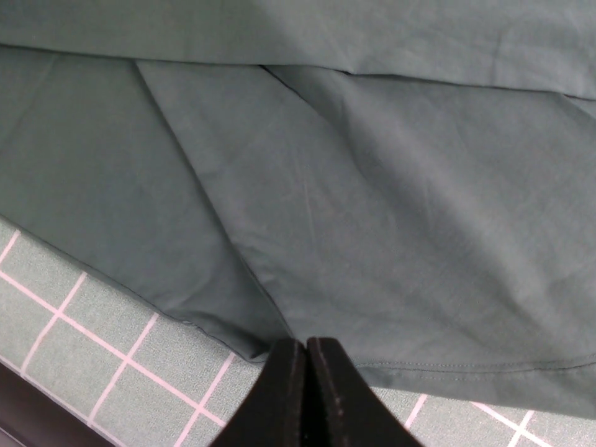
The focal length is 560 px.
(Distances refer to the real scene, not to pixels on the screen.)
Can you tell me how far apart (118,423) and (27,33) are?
0.235 metres

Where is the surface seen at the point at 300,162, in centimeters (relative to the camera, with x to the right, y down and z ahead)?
(0.2, -3.3, 31.2)

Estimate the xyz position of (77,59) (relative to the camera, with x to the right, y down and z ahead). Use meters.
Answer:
(-0.131, -0.097, 0.335)

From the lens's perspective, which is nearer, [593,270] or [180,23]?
[593,270]

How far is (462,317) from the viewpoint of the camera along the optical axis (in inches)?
11.49

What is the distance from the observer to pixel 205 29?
0.328 metres

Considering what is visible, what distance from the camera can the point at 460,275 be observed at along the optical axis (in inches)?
11.62

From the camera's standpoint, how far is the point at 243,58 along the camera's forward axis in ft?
1.061

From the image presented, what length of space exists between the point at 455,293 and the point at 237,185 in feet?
0.428

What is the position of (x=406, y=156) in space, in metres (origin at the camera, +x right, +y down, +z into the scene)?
(0.059, -0.036, 0.306)

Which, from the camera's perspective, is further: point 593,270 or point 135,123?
point 135,123

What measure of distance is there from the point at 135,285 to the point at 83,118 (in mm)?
104

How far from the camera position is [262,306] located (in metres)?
0.302

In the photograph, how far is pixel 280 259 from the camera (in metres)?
0.305

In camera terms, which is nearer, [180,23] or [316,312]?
[316,312]

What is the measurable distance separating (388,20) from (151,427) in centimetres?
25.8

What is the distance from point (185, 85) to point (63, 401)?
0.622 feet

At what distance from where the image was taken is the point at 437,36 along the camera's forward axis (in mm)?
315

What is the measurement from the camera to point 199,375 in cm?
30.3

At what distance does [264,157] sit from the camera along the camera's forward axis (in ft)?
1.030

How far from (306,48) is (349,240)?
0.112 metres
